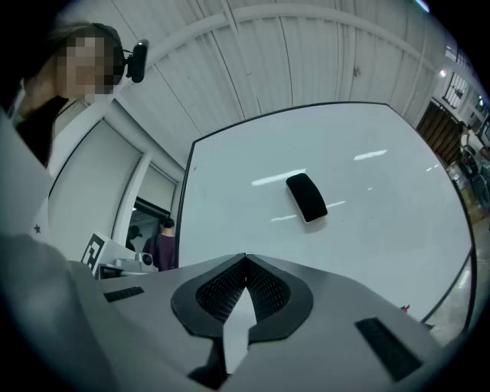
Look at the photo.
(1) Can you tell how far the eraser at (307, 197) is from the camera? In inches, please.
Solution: approximately 9.0 inches
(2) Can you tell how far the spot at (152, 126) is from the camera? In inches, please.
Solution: approximately 44.0 inches
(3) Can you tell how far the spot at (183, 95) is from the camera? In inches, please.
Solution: approximately 40.8 inches
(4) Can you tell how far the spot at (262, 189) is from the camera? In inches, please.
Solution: approximately 11.7 inches
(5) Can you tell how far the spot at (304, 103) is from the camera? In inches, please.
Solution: approximately 49.4 inches
